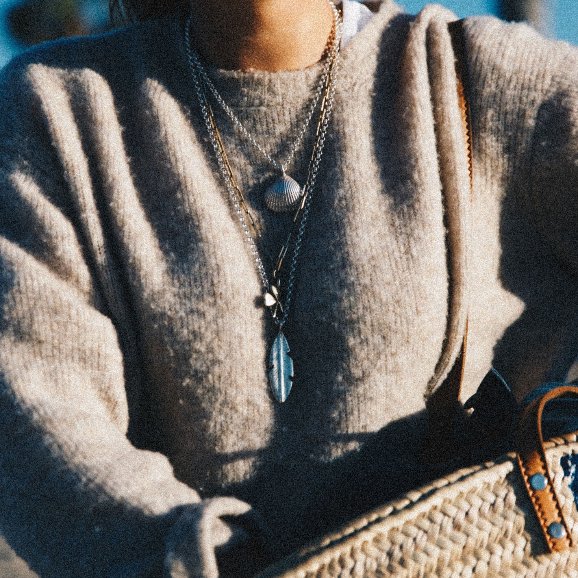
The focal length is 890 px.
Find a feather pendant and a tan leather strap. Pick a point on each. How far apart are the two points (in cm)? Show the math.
Feather pendant: at (280, 368), depth ≈ 65.9 cm
Tan leather strap: at (455, 377), depth ≈ 67.7 cm
Offset across the image ≈ 13.4 cm
Depth offset = 67.7 − 65.9 = 1.8 cm
Straight-line distance = √(offset across the image² + depth offset²) = √(13.4² + 1.8²) = 13.5 cm
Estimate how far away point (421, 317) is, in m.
0.648
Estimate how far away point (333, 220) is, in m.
0.669
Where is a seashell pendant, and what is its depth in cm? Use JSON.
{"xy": [283, 194], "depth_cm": 67.8}
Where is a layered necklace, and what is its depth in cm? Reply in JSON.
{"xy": [274, 193], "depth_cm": 68.0}
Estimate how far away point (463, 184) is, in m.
0.655
